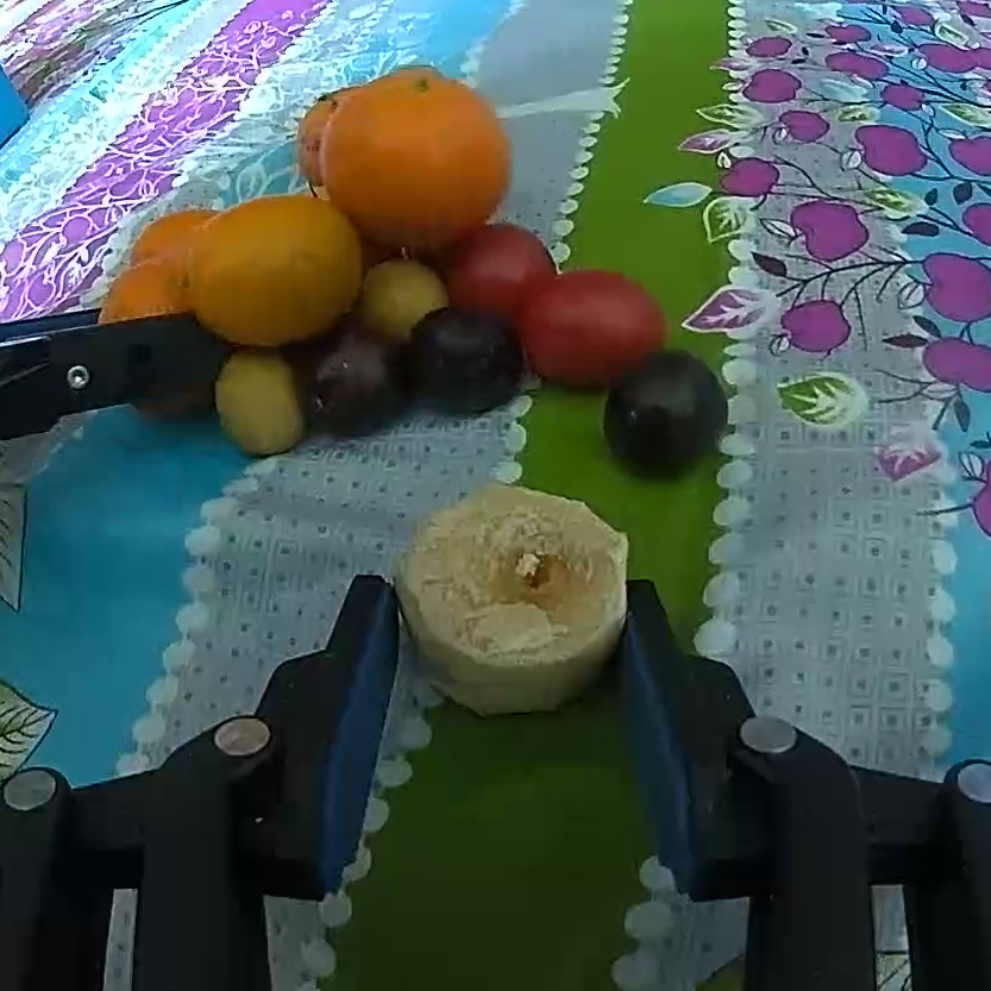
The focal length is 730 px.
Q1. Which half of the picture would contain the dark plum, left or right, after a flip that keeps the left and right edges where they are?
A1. right

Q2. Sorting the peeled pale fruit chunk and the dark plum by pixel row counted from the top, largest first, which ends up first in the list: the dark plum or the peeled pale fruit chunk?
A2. the peeled pale fruit chunk

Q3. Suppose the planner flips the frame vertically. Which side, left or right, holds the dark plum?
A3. right

